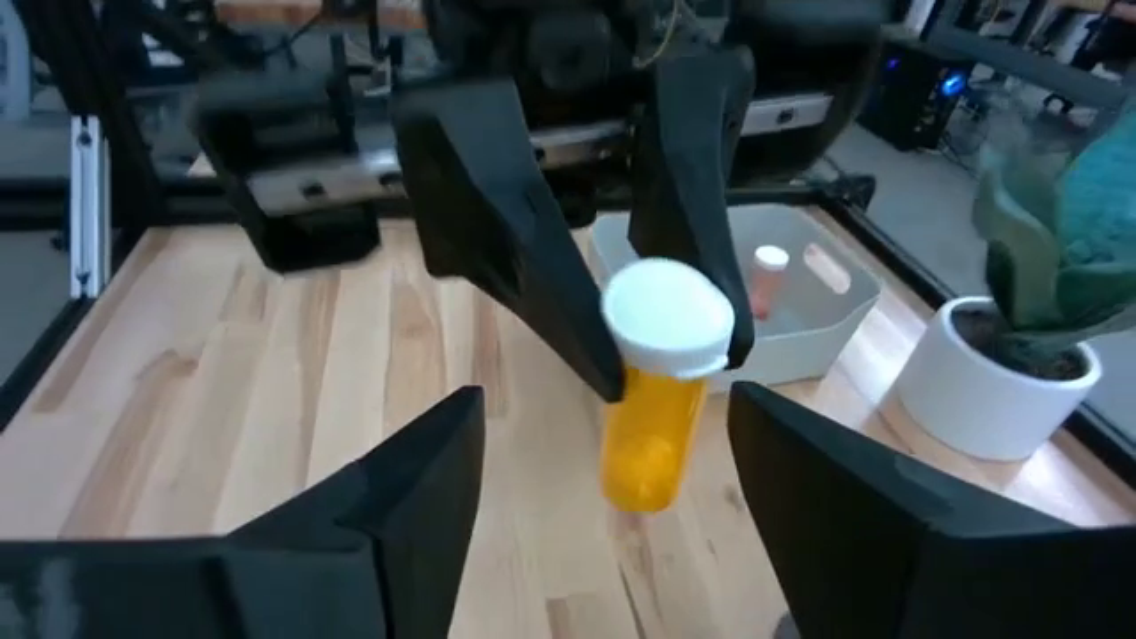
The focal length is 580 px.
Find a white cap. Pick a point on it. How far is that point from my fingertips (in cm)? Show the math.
Where the fingertips would meet: at (619, 415), depth ≈ 10.9 cm
White cap: at (668, 311), depth ≈ 11.1 cm
Forward = object depth - fingertip depth = 11.1 - 10.9 = 0.2 cm
Right of the fingertips ≈ 1.0 cm
Down from the fingertips ≈ -1.9 cm
Straight-line distance = √(forward² + right² + down²) = √(0.2² + 1.0² + (-1.9)²) = 2.2 cm
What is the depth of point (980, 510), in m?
0.061
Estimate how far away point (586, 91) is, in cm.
15.8
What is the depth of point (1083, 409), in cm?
41.5
